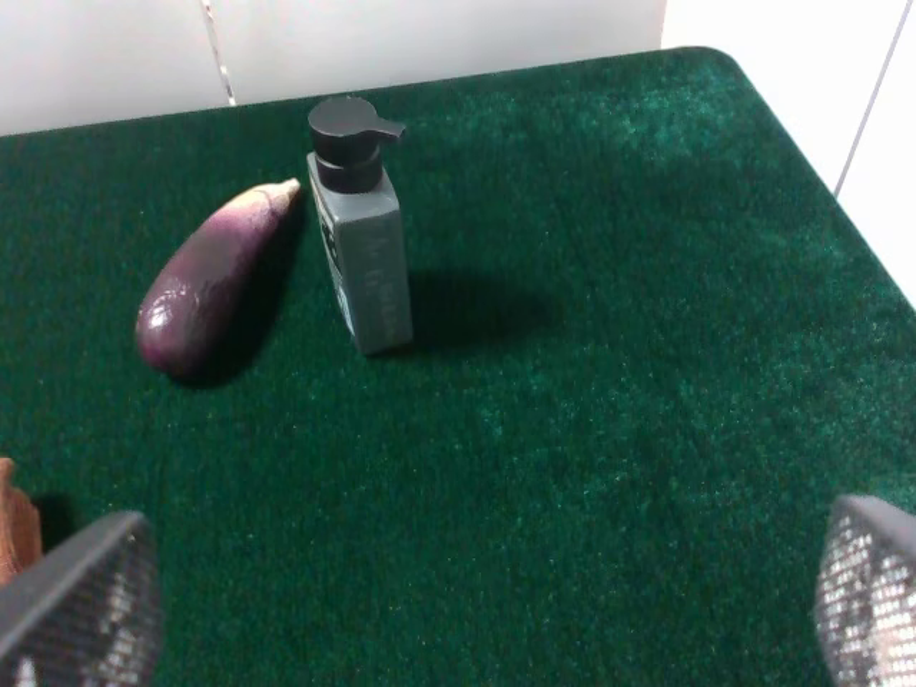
the eggplant at pixel (212, 278) - width = 4.4 cm
3D distance between the bottle at pixel (361, 249) and the eggplant at pixel (212, 278) = 10.2 cm
the eggplant at pixel (212, 278) observed depth = 48.1 cm
viewer distance to the bottle at pixel (361, 249) = 43.0 cm
